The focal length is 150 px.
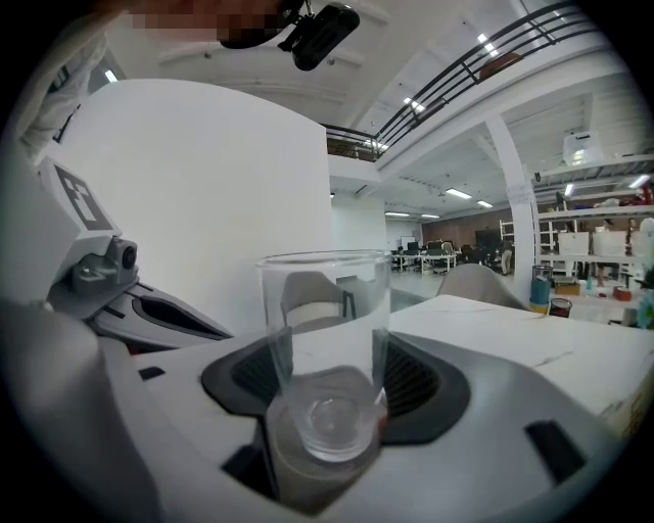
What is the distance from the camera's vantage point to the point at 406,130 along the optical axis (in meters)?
2.504

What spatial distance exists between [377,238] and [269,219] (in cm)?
416.0

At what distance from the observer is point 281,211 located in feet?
3.353

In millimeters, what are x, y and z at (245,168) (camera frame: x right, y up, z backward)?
(-577, 629, -918)

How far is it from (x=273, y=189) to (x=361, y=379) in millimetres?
1147

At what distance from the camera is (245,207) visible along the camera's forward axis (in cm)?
92.5

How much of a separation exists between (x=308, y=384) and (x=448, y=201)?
21.260ft

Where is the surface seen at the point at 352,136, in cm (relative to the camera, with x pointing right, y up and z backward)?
(59.7, 303.8, -325.4)

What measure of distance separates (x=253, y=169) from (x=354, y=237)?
371.0 cm

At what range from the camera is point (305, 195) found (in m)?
1.085

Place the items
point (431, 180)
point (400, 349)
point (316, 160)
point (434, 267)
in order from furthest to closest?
point (434, 267) > point (431, 180) > point (316, 160) > point (400, 349)

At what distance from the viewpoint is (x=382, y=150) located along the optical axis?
3.278m

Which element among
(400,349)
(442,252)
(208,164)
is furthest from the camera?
(442,252)

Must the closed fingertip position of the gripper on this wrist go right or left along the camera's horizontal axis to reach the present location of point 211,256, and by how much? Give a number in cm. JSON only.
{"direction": "left", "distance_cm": 72.2}

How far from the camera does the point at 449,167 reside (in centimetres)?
250.9

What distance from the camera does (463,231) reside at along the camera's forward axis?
15.778 ft

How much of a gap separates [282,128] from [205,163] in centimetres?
66.4

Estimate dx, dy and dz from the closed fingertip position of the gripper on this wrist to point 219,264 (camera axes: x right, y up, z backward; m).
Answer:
(-0.676, 0.013, -0.745)

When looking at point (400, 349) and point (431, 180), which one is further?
point (431, 180)

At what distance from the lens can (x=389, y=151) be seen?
100.47 inches

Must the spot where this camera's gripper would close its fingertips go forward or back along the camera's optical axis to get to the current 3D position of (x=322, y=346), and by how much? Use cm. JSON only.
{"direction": "back", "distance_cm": 3.8}

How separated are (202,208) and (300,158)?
794 millimetres

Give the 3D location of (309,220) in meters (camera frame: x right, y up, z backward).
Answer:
(-0.138, 0.274, -1.097)

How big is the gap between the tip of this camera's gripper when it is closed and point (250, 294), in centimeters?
98.8

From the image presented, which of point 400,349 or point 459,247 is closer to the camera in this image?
point 400,349

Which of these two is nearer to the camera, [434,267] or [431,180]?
[431,180]

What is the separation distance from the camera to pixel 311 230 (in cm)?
110.2
